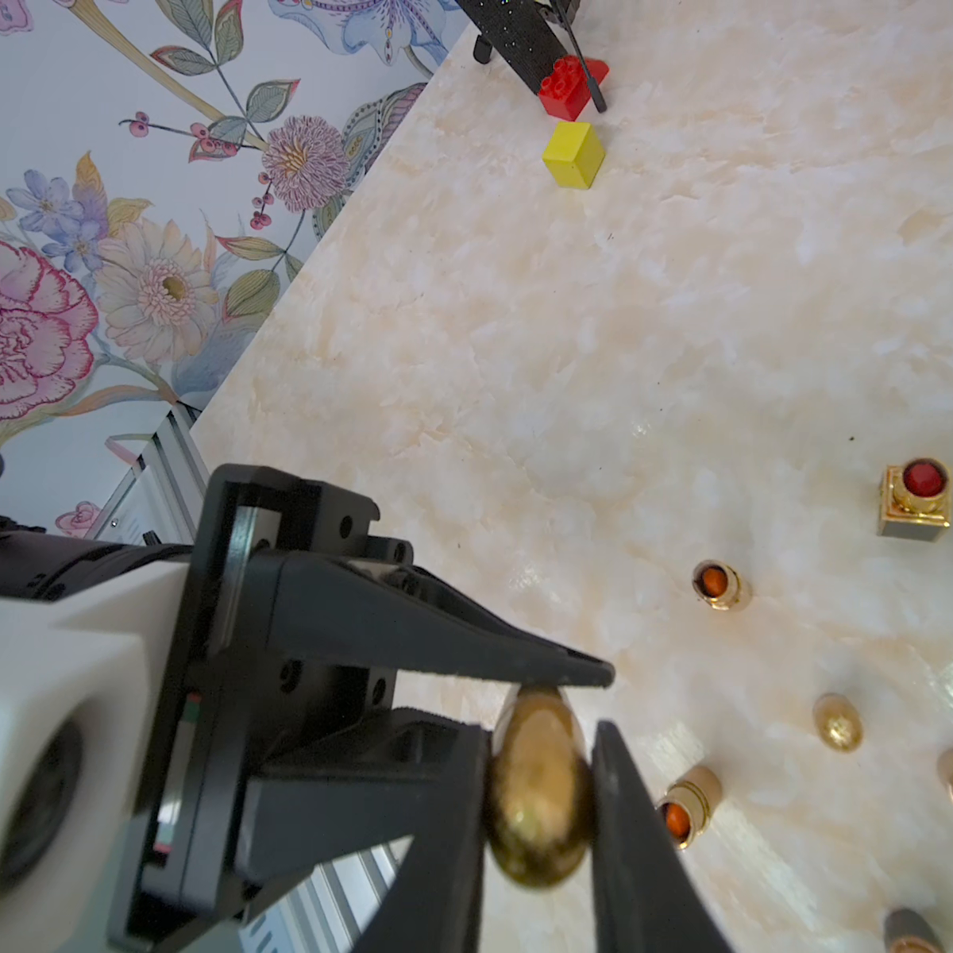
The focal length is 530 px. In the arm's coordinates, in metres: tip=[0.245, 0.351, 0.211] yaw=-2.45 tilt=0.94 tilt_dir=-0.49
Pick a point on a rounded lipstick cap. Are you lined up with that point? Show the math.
Rounded lipstick cap: at (541, 796)
Spot straight below the gripper: (541, 761)
Error right in the image ≈ 0.010 m
Error up in the image ≈ -0.002 m
Image right, in the arm's axes = (cos(yaw), sin(yaw)) = (cos(-2.45), sin(-2.45)) = (-0.770, -0.638)
Image up, in the arm's axes = (-sin(yaw), cos(yaw)) = (0.638, -0.770)
Move = error right × image right + error up × image up = 0.010 × (-0.770, -0.638) + (-0.002) × (0.638, -0.770) = (-0.009, -0.005) m
New position = tip + move = (0.245, 0.351) + (-0.009, -0.005) = (0.236, 0.346) m
Length of the move = √((-0.009)² + (-0.005)²) = 0.010 m
Lined up (within 0.02 m)? 0.010 < 0.02, so yes
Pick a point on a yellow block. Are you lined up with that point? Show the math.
Yellow block: at (572, 152)
Spot straight below the gripper: (541, 761)
Error right in the image ≈ -0.056 m, ignoring height (the point only appears right of the landing spot because of the viewpoint)
Error up in the image ≈ 0.335 m
Image right, in the arm's axes = (cos(yaw), sin(yaw)) = (cos(-2.45), sin(-2.45)) = (-0.770, -0.638)
Image up, in the arm's axes = (-sin(yaw), cos(yaw)) = (0.638, -0.770)
Move = error right × image right + error up × image up = -0.056 × (-0.770, -0.638) + 0.335 × (0.638, -0.770) = (0.257, -0.222) m
New position = tip + move = (0.245, 0.351) + (0.257, -0.222) = (0.502, 0.129) m
Length of the move = √(0.257² + (-0.222)²) = 0.340 m
Lined up (within 0.02 m)? 0.340 ≥ 0.02, so no
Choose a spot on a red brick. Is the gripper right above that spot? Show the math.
Red brick: at (569, 81)
Spot straight below the gripper: (541, 761)
Error right in the image ≈ -0.061 m, ignoring height (the point only appears right of the landing spot because of the viewpoint)
Error up in the image ≈ 0.413 m
Image right, in the arm's axes = (cos(yaw), sin(yaw)) = (cos(-2.45), sin(-2.45)) = (-0.770, -0.638)
Image up, in the arm's axes = (-sin(yaw), cos(yaw)) = (0.638, -0.770)
Move = error right × image right + error up × image up = -0.061 × (-0.770, -0.638) + 0.413 × (0.638, -0.770) = (0.310, -0.279) m
New position = tip + move = (0.245, 0.351) + (0.310, -0.279) = (0.555, 0.072) m
Length of the move = √(0.310² + (-0.279)²) = 0.417 m
Lined up (within 0.02 m)? 0.417 ≥ 0.02, so no
